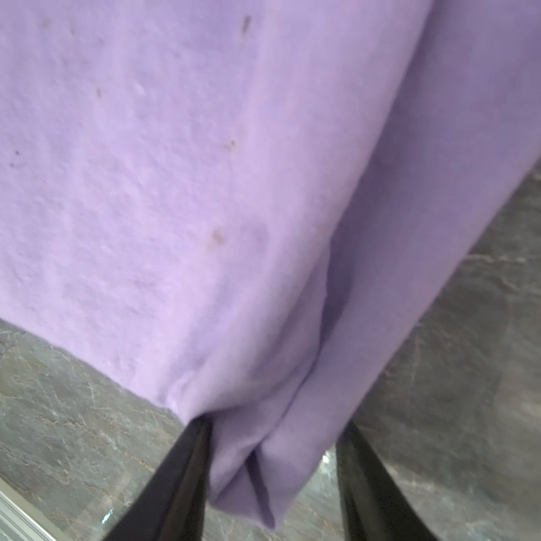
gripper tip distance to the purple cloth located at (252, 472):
0.01m
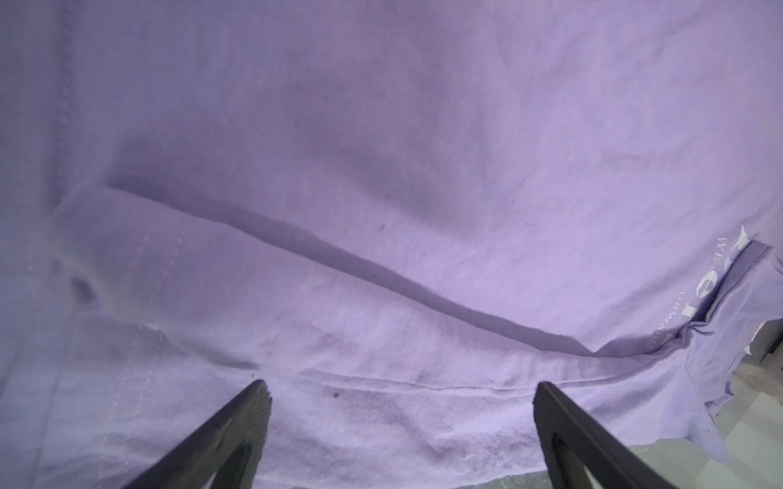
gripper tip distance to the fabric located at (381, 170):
0.08m
